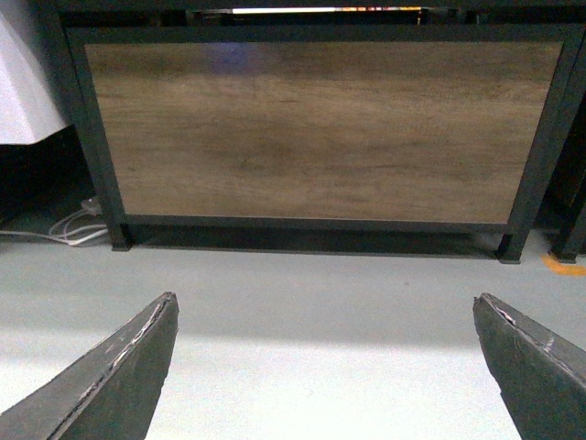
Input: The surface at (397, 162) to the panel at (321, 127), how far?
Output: 0.187 metres
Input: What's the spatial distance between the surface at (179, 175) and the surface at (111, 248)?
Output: 0.337 metres
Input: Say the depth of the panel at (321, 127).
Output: 0.778 metres
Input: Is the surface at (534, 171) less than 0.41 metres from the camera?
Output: No
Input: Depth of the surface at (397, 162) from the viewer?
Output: 0.808 metres
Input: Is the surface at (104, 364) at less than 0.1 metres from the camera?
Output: Yes
